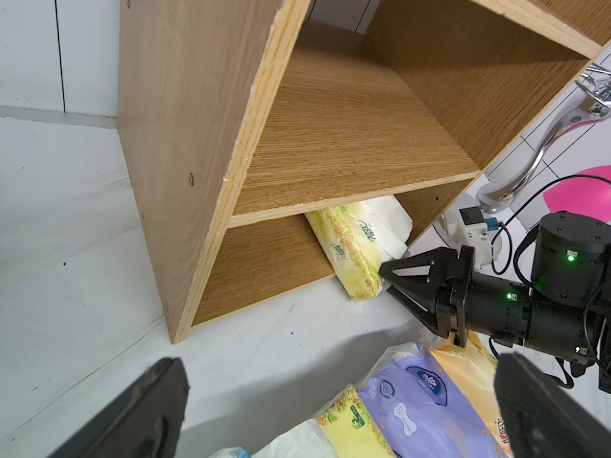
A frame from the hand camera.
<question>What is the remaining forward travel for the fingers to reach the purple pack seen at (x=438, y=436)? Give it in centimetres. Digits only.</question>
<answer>9.5</answer>
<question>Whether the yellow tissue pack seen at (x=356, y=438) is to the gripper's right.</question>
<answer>yes</answer>
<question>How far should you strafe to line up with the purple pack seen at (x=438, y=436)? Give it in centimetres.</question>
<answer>9.0 to the right</answer>
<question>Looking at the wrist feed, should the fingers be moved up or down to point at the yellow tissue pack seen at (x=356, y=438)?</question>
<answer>down</answer>
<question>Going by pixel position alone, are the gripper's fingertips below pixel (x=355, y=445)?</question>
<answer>no</answer>
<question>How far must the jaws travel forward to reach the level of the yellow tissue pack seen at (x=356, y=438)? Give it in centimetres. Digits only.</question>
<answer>8.3</answer>
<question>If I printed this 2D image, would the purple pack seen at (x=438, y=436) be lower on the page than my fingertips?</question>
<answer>yes</answer>
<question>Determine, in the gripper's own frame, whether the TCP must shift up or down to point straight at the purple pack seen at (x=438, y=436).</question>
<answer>down</answer>
